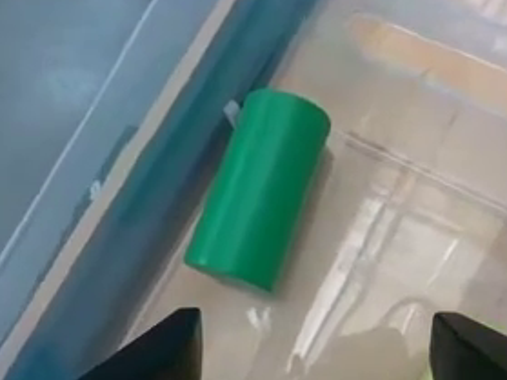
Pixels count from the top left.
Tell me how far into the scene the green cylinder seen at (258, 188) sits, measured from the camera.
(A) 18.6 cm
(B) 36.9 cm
(A)
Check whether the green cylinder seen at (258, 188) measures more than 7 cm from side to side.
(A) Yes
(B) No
(B)
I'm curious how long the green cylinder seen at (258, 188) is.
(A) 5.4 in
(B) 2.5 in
(B)
